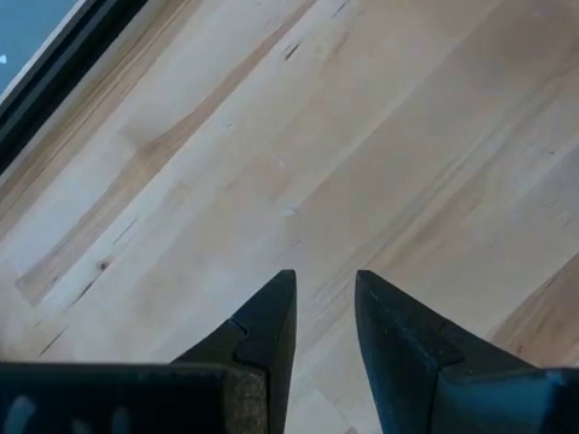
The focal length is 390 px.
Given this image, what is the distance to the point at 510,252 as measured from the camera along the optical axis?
9.03 inches

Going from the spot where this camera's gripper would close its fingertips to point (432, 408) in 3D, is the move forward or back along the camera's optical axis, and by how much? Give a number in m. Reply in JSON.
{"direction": "back", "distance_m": 0.047}

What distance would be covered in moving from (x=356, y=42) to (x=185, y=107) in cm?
12.4

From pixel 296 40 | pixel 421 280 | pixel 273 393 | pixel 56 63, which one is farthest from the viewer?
pixel 56 63

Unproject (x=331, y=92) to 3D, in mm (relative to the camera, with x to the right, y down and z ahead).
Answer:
(27, -81, 254)

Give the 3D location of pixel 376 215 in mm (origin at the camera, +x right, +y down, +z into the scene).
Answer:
(55, -1, 246)

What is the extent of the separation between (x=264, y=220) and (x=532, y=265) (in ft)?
0.543

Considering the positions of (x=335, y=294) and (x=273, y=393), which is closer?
(x=273, y=393)

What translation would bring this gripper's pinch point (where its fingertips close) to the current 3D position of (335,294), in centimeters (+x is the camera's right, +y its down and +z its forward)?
(1.8, 3.0, 14.0)

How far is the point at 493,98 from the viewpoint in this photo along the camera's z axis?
0.234 metres

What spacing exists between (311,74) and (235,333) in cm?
22.3

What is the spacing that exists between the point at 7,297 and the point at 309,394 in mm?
240

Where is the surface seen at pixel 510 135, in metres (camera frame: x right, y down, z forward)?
(0.133, -0.049, 0.232)

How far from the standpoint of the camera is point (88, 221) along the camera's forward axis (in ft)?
0.942

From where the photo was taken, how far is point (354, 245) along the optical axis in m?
0.248

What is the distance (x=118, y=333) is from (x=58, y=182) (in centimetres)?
12.1

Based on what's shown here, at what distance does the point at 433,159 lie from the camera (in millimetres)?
240

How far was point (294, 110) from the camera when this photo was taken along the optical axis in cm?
25.9

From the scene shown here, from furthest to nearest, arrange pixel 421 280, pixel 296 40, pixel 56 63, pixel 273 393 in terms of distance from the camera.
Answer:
pixel 56 63 → pixel 296 40 → pixel 421 280 → pixel 273 393

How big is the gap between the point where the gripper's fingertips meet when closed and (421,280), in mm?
149

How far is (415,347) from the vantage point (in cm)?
6.7

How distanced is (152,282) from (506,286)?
230mm

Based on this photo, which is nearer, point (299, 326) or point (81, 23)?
point (299, 326)

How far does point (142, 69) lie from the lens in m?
0.282

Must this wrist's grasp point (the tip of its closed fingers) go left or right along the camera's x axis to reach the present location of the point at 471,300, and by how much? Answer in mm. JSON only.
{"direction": "right", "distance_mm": 98}

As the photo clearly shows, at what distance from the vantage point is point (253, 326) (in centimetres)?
7.1
